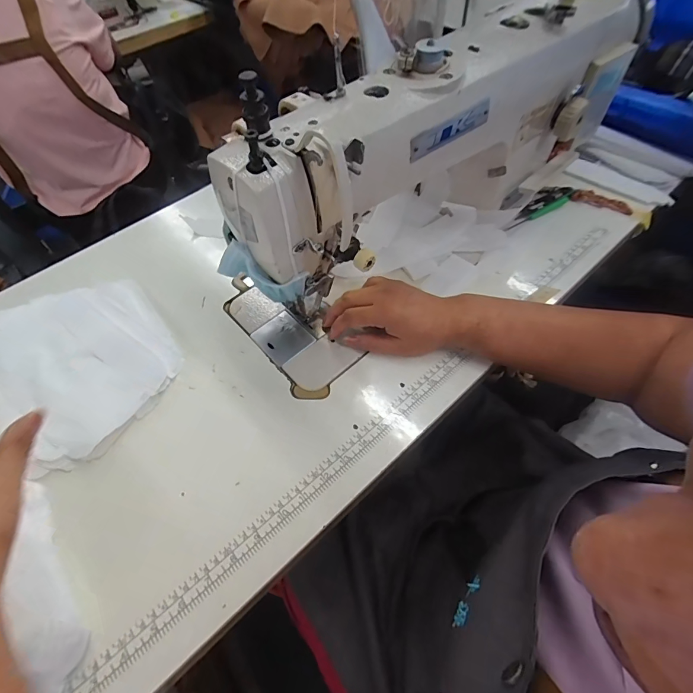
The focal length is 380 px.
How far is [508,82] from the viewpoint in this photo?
0.389m

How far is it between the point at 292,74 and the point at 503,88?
35.56 inches

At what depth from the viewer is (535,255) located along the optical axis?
50.4 cm

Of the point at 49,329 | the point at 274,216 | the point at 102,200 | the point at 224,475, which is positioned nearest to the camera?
the point at 274,216

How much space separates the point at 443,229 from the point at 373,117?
24.7 cm

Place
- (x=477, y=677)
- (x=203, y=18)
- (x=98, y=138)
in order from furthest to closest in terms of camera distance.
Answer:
1. (x=203, y=18)
2. (x=98, y=138)
3. (x=477, y=677)

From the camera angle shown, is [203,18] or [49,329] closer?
[49,329]

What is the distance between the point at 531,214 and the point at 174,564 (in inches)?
23.58

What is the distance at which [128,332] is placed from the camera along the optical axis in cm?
42.8

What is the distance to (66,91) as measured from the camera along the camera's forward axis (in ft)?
2.517

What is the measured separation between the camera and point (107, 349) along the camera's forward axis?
420 millimetres

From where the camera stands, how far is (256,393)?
416 millimetres

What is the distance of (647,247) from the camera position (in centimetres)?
86.8

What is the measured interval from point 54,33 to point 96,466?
890mm

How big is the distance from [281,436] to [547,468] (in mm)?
353

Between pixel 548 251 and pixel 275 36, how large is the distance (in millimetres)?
928

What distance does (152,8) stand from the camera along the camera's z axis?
115.3 centimetres

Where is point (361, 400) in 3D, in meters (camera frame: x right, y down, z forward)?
(0.015, 0.058, 0.406)

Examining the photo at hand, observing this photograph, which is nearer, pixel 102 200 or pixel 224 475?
pixel 224 475

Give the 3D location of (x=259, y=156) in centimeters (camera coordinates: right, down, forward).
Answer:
(-6.2, -13.5, 26.4)

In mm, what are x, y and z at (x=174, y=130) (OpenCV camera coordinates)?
(-802, -1006, 1728)

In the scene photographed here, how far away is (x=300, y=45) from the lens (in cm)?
98.2

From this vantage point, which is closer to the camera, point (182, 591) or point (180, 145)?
point (182, 591)
